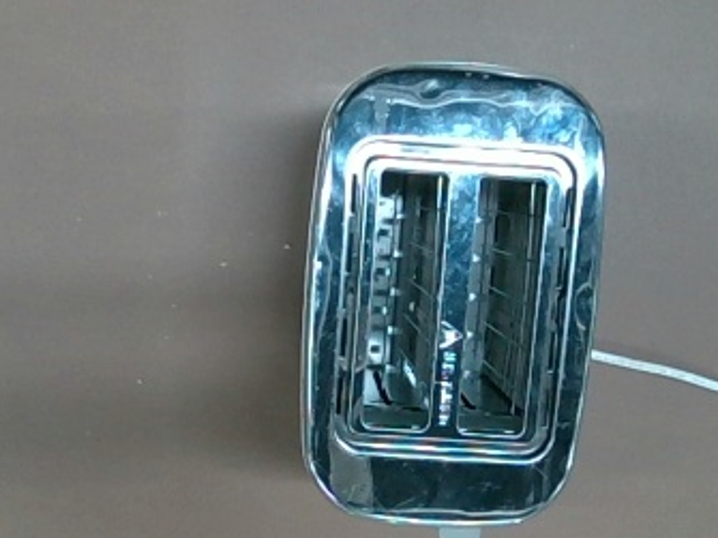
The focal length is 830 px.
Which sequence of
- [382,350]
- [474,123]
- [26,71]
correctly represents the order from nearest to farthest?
[474,123] → [382,350] → [26,71]

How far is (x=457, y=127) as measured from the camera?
43.1 cm

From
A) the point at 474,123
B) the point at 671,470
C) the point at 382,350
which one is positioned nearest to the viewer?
the point at 474,123

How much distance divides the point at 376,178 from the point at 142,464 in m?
0.321

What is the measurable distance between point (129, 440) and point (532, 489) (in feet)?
1.033

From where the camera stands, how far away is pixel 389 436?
1.469 ft

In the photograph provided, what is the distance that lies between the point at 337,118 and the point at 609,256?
0.288 meters

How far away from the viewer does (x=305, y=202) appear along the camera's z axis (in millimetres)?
611

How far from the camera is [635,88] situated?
0.620 metres

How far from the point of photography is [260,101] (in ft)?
1.979

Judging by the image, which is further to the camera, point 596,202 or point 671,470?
point 671,470

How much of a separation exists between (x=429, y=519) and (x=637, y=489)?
26.4 centimetres

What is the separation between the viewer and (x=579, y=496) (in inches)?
25.43

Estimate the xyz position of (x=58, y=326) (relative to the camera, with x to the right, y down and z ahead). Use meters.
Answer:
(-0.224, 0.043, 0.607)

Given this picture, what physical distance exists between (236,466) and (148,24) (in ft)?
1.093

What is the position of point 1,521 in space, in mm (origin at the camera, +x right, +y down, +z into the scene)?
(-276, 195, 618)

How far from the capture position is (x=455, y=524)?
17.96 inches

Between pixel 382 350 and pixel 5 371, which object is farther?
pixel 5 371

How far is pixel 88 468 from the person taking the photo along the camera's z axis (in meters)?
0.618

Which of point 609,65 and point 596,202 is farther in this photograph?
point 609,65

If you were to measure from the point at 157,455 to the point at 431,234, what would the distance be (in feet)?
0.973

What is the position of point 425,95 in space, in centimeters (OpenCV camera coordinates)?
(3.3, -8.9, 43.0)

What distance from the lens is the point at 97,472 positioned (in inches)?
24.38
